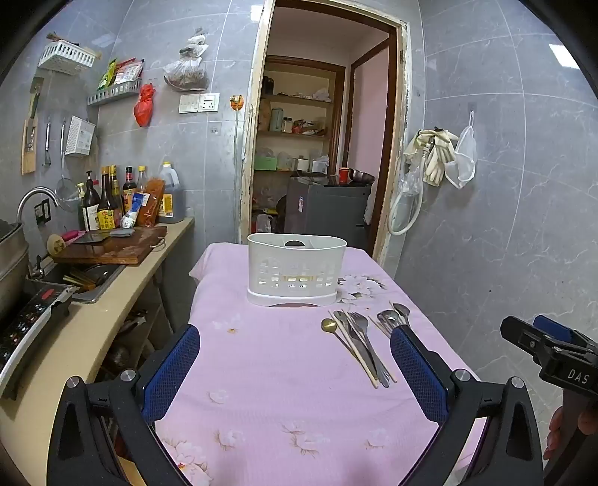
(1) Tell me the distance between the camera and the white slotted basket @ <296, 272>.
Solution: Its depth is about 41.9 centimeters.
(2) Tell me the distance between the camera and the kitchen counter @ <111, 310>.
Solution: Its depth is about 33.7 centimeters.
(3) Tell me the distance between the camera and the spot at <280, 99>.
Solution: Its depth is about 183.8 centimeters.
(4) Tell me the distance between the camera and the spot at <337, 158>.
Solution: Its depth is about 205.2 centimeters.
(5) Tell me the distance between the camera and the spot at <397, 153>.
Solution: Its depth is about 97.5 centimeters.
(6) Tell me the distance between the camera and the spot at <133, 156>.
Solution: Its depth is about 74.4 centimeters.
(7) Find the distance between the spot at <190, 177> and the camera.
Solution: About 85.5 centimeters.
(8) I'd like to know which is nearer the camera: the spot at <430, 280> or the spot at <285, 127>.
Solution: Pretty sure it's the spot at <430, 280>.
